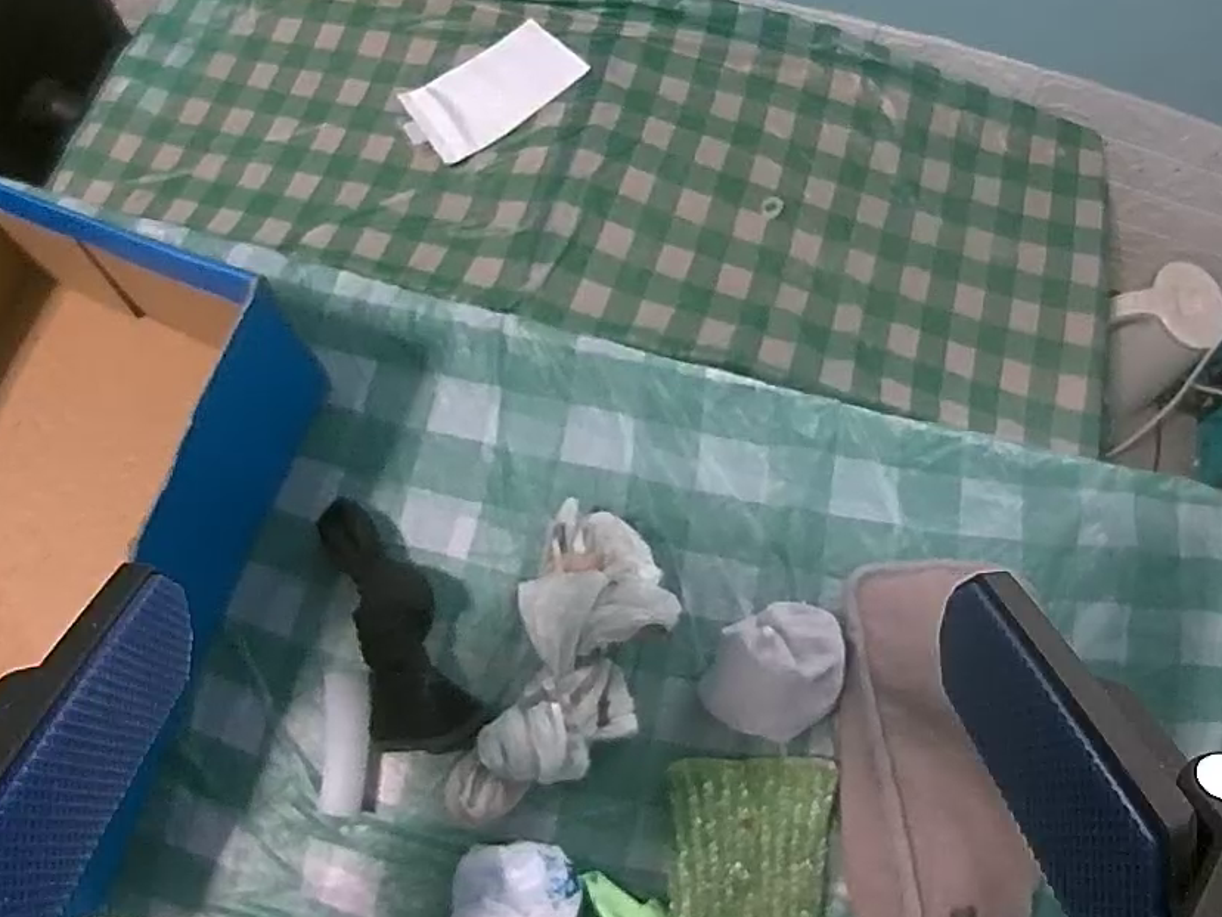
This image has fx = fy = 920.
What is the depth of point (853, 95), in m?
0.932
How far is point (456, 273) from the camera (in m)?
0.860
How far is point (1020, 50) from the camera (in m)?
0.869
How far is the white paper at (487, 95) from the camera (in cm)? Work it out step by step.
Real size ≈ 19.5 cm
Edges: (413, 138), (569, 49)
Apparent size = √((569 - 413)² + (138 - 49)²) = 180 px
Distance = focal length · real size / apparent size = 920 · 19.5 / 180 = 99.7 cm
